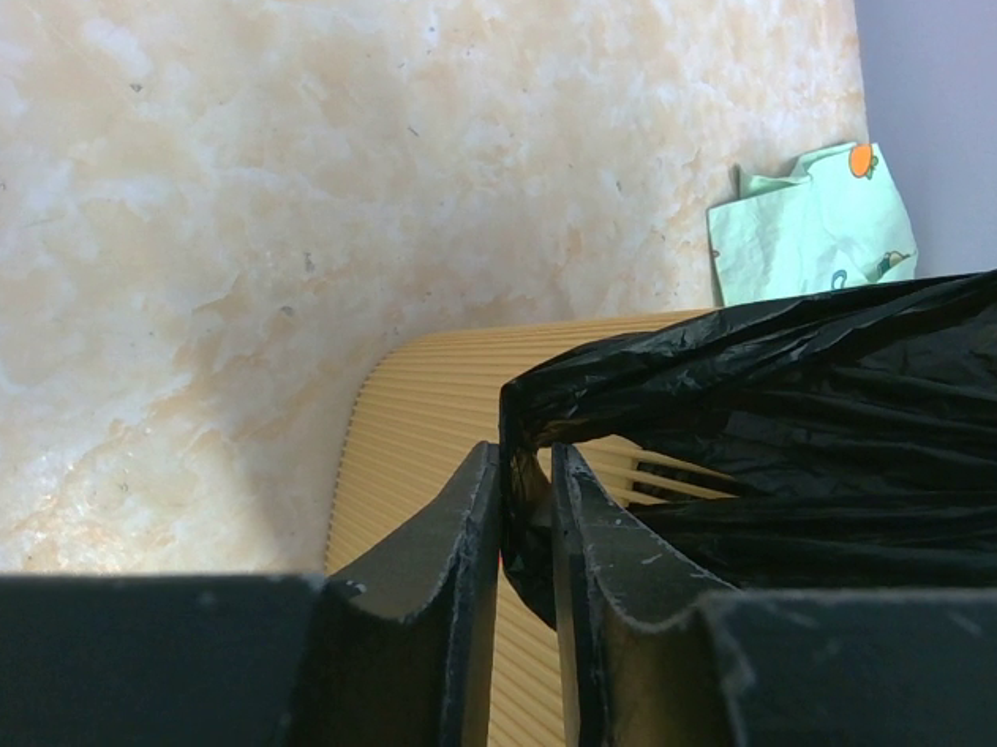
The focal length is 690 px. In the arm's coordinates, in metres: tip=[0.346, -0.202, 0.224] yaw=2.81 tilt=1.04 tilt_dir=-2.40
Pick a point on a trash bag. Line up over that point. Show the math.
Trash bag: at (934, 419)
Spot straight below the gripper: (524, 456)
Offset right in the picture: about 0.066 m
Offset up in the picture: about 0.009 m
Picture right, in the arm's axes = (cos(yaw), sin(yaw)) = (cos(2.81), sin(2.81)) = (-0.946, 0.326)
Picture up, in the arm's axes = (-sin(yaw), cos(yaw)) = (-0.326, -0.946)
Move = offset right * picture right + offset up * picture up = 0.066 * (-0.946, 0.326) + 0.009 * (-0.326, -0.946) = (-0.065, 0.013) m
Goal = tip + move = (0.346, -0.202) + (-0.065, 0.013) = (0.281, -0.189) m
Length of the move = sqrt((-0.065)^2 + 0.013^2) = 0.066 m
Lined up before moving (within 0.02 m)? 0.066 >= 0.02, so no
